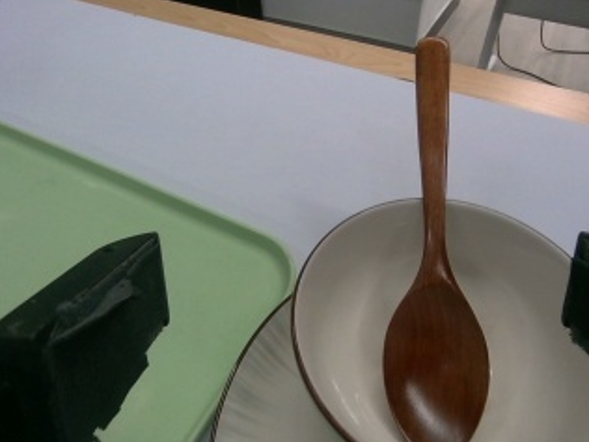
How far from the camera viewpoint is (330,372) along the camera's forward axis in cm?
16.8

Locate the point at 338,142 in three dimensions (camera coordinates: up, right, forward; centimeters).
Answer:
(6.4, 3.6, 32.9)

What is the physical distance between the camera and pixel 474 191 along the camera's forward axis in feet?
0.93

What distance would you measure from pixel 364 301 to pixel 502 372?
6.8cm

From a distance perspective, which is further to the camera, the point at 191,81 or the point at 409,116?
the point at 191,81

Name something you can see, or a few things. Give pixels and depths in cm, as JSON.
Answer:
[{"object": "bowl", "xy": [522, 314], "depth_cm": 17.3}]

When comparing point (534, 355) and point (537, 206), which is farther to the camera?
point (537, 206)

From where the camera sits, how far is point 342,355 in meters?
0.18

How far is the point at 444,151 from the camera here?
0.18 m

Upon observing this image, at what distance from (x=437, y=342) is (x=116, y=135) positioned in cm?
30.6

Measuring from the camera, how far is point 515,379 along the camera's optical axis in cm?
16.7

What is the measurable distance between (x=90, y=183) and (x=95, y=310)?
267mm

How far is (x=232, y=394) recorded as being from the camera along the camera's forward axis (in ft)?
0.55

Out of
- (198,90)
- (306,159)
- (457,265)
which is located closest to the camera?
(457,265)

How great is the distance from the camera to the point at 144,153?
331 millimetres

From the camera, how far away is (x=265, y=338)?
0.609 ft

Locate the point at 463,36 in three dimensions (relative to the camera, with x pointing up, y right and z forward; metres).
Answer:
(0.873, 0.798, 1.846)

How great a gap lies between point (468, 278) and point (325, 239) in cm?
7.7
